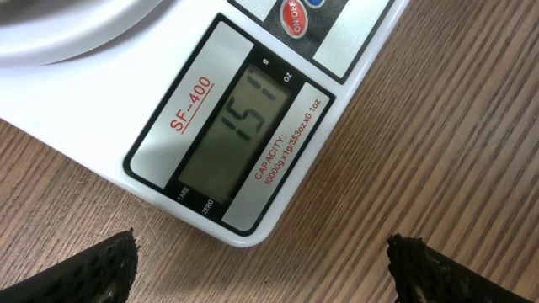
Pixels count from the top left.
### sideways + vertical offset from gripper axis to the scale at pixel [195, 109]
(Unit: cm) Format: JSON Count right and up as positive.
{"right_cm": -2.7, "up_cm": 4.2}

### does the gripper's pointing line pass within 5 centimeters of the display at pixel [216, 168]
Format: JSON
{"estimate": true}

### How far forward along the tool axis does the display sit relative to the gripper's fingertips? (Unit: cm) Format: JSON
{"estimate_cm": 2.0}

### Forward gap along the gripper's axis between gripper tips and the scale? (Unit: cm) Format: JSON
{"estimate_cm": 2.7}

